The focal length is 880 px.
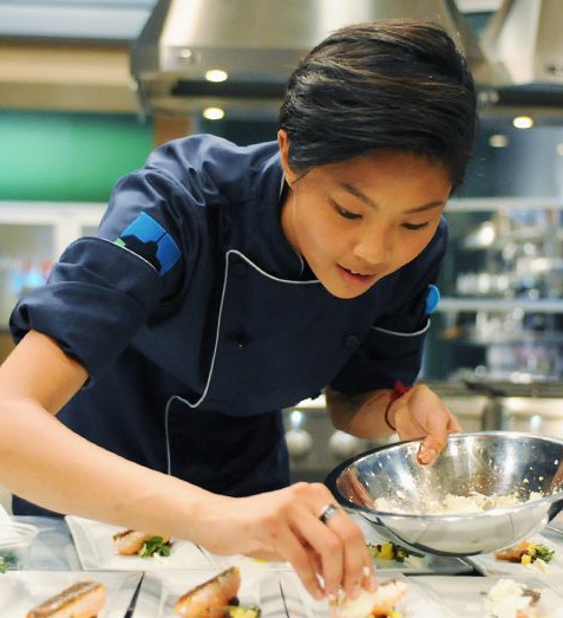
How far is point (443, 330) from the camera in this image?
6.37 metres

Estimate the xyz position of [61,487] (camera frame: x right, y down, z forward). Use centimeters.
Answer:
(-26, 21, 104)

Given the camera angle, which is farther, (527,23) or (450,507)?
(527,23)

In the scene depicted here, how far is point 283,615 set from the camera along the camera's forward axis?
1.05 m

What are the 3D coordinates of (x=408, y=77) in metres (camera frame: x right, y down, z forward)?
(0.16, -0.30, 1.13)

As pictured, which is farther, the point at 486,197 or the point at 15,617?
the point at 486,197

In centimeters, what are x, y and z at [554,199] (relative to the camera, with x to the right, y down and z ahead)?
(197, -79, 634)

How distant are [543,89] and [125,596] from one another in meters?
2.96

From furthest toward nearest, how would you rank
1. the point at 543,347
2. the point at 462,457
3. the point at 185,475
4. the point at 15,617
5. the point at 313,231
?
1. the point at 543,347
2. the point at 185,475
3. the point at 462,457
4. the point at 313,231
5. the point at 15,617

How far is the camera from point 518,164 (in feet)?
22.1

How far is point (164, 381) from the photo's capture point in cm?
176

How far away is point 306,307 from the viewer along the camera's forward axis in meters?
1.60

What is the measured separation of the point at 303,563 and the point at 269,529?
5cm

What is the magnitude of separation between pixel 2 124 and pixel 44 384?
6.78 meters

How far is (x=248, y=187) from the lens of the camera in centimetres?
153

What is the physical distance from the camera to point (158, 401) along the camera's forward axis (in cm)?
180

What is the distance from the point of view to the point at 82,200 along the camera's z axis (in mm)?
7440

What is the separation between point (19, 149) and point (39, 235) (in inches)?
29.6

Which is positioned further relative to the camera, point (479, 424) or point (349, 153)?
point (479, 424)

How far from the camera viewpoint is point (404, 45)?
116 cm

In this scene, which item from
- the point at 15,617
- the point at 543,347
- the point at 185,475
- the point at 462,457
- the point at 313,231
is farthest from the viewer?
the point at 543,347

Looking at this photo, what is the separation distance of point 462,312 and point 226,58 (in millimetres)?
3647

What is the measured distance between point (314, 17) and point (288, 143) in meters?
2.16
